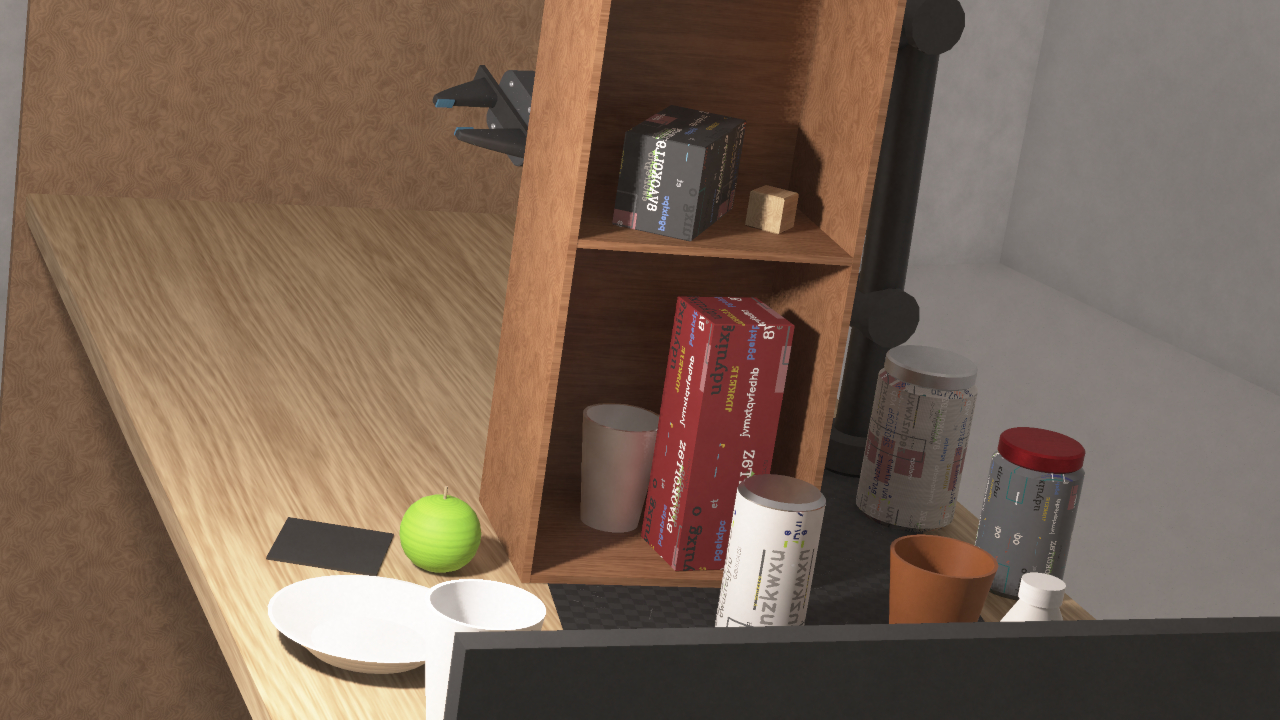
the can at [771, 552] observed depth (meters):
1.88
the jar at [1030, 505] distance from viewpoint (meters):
2.05
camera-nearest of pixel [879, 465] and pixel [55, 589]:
pixel [879, 465]
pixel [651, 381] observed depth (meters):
2.13
